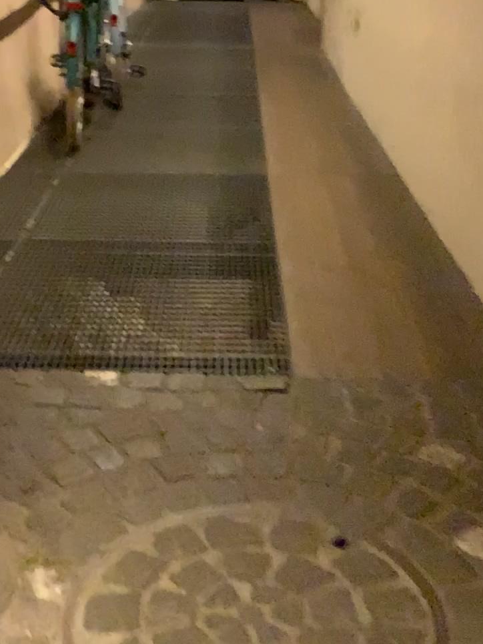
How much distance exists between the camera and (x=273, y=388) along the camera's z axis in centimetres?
278

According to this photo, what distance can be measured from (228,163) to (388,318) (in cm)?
192

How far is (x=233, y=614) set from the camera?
1.93 meters

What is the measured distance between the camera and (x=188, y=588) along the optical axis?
1995mm

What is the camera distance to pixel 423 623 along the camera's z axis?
1.92 meters

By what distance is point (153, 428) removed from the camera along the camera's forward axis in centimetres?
256

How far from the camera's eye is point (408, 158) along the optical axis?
182 inches

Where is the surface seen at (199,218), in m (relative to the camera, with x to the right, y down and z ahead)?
(-0.17, -0.40, 4.12)

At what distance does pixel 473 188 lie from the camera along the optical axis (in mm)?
3490

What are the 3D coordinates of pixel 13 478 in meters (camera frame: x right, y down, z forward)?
(-0.49, 0.34, 2.33)

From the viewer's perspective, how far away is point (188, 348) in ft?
9.84

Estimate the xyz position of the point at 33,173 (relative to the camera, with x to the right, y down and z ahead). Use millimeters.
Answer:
(-935, -666, 4718)

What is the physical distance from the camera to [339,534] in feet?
7.10
